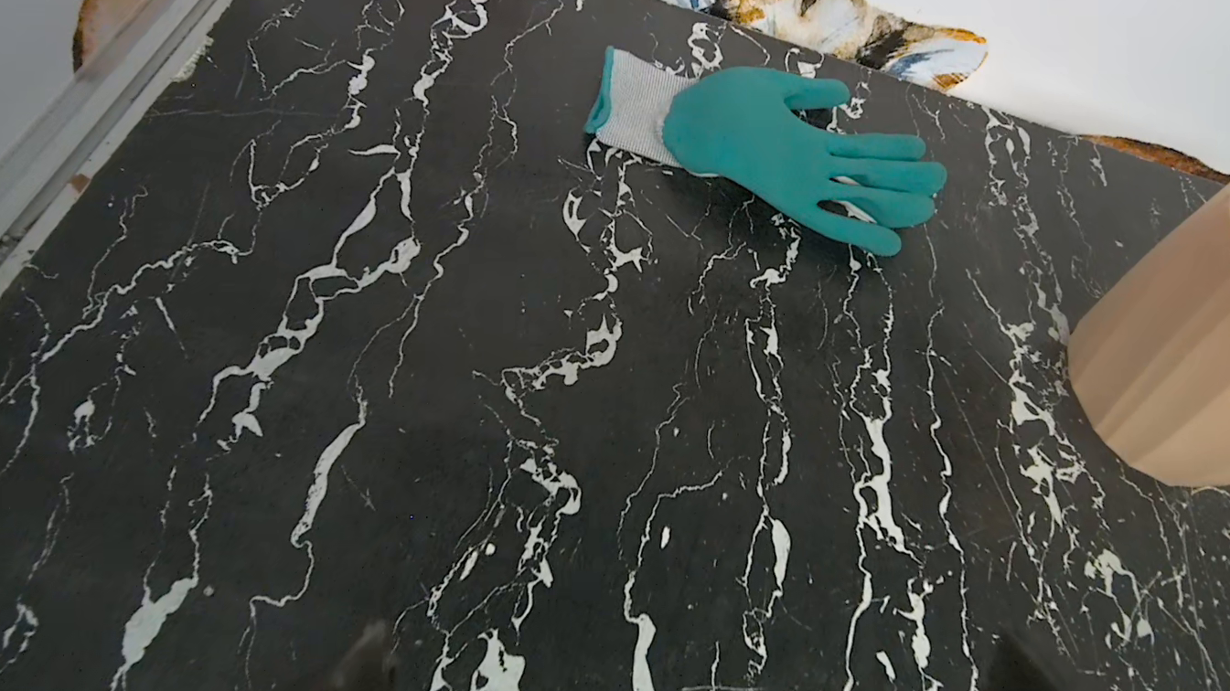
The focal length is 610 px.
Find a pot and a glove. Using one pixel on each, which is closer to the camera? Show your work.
Pot: at (1214, 400), depth ≈ 28.3 cm
Glove: at (732, 133), depth ≈ 36.2 cm
Comparison: 28.3 < 36.2
Closer: pot
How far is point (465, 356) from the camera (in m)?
0.29
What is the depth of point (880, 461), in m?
0.32
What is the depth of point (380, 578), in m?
0.24
